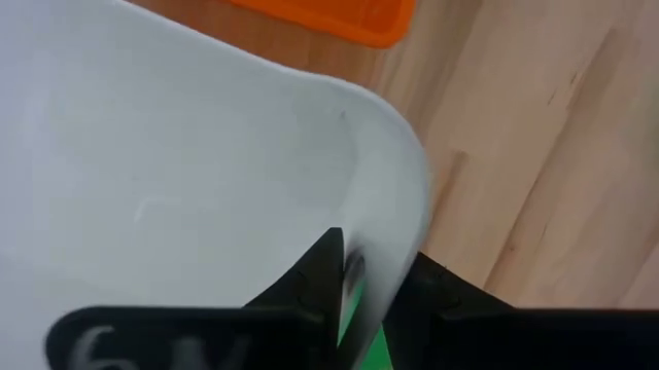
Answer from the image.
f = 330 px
The point at 613,141 is how far from the camera?
304 millimeters.
Along the viewing direction, how far away is the white basket seen at 185,184?
266 millimeters.
what depth is the point at 569,329 at
35 millimeters.
